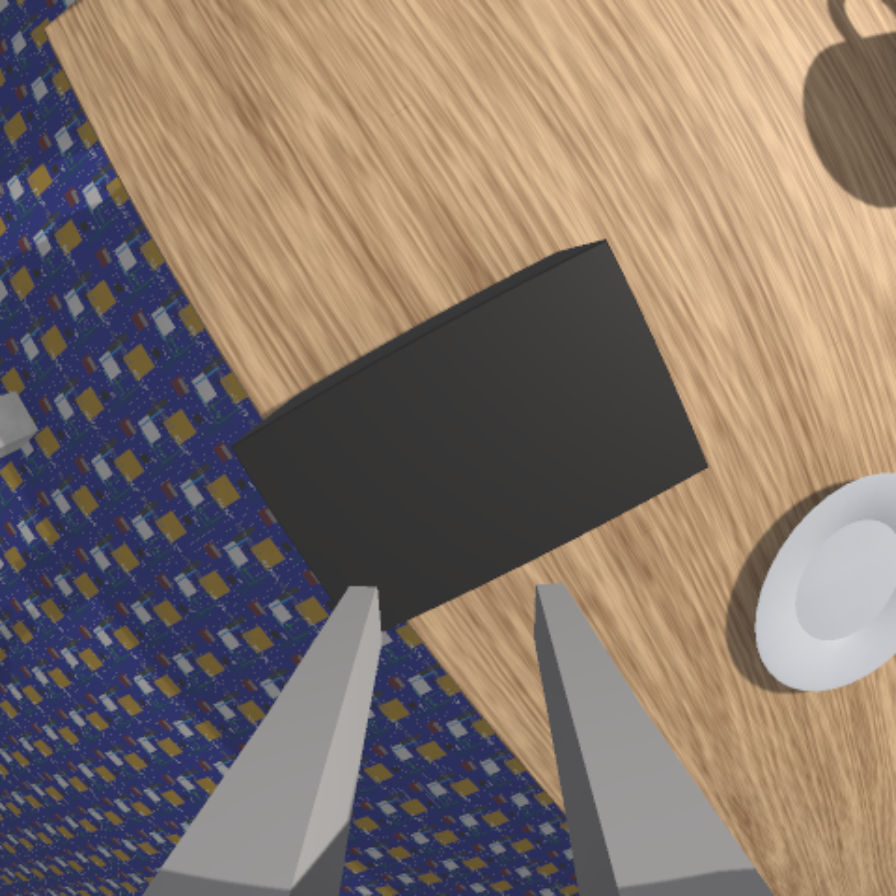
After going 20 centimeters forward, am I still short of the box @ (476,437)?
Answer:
Nope.
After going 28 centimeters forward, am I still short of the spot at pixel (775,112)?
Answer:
Nope.
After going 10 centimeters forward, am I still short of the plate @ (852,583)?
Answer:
Yep.
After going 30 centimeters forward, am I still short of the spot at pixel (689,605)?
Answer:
Nope.
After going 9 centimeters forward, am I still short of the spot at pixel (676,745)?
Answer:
Yep.
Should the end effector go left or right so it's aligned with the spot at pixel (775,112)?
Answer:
right
